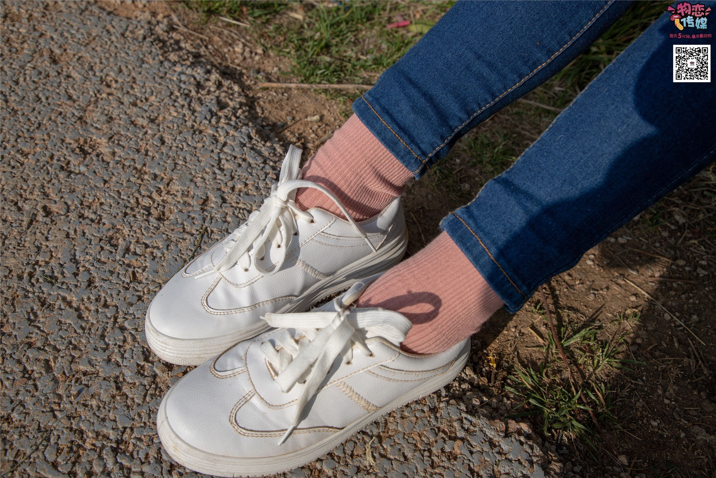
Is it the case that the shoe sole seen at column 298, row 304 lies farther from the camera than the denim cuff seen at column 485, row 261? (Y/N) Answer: Y
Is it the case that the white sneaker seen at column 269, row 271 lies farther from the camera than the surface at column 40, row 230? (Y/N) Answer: N
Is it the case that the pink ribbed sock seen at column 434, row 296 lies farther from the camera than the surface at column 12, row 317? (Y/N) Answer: N
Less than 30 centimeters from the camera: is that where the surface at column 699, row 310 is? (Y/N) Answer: N
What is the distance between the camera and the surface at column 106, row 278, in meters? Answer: 0.566 meters
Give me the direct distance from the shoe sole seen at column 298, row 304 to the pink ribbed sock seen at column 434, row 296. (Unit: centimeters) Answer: 14.3 centimeters
